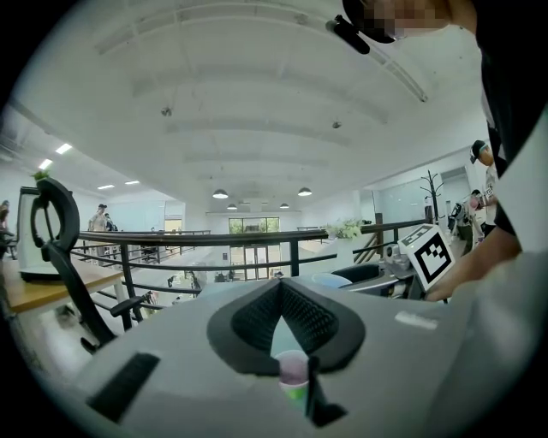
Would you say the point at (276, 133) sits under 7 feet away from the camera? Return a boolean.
false
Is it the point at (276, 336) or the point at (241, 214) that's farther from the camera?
the point at (241, 214)
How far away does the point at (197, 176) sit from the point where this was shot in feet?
15.8 feet
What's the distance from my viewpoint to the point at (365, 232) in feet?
3.7 feet
